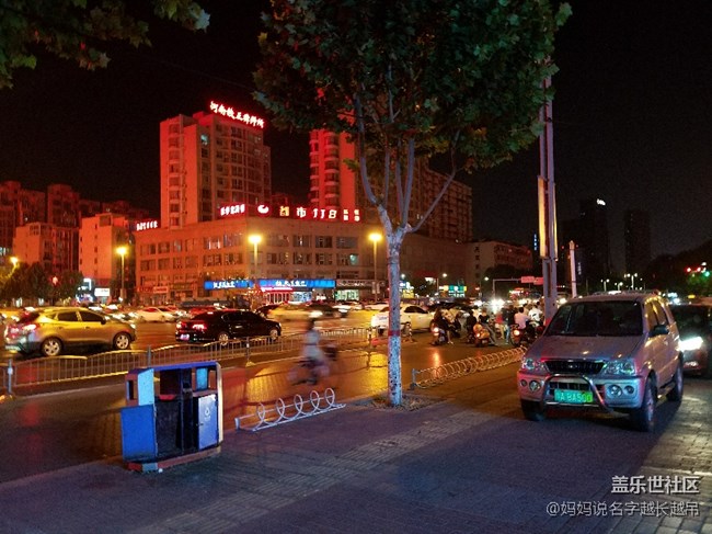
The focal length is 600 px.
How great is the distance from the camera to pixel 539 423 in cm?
874

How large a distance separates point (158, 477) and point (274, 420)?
116 inches

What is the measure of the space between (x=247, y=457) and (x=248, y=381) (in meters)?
7.15

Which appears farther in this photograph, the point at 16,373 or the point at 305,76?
the point at 16,373

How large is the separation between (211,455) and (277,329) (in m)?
19.6

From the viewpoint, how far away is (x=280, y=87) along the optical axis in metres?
10.1

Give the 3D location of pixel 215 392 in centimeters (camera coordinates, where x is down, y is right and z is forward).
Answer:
(152, -171, 729)

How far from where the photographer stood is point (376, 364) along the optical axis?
1745 centimetres

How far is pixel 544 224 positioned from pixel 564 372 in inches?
343

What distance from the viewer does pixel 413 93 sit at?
981 centimetres

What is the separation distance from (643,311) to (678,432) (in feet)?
5.99

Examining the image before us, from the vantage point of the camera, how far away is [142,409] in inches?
259

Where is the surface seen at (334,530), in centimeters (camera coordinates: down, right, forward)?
(216, -18, 492)

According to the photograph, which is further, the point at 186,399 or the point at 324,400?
the point at 324,400

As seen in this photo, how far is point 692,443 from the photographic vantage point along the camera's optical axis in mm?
7520

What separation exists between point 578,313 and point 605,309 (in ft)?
1.33

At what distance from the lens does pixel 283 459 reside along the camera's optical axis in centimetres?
703

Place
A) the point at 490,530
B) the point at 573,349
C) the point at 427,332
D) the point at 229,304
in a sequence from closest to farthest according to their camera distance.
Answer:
the point at 490,530, the point at 573,349, the point at 427,332, the point at 229,304

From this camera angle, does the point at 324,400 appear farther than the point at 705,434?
Yes

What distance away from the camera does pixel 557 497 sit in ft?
18.3

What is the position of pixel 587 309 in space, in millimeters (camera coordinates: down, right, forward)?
(693, 3759, 9734)

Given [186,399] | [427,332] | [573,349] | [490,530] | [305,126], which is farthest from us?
[427,332]

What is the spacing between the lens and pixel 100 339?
2148 cm
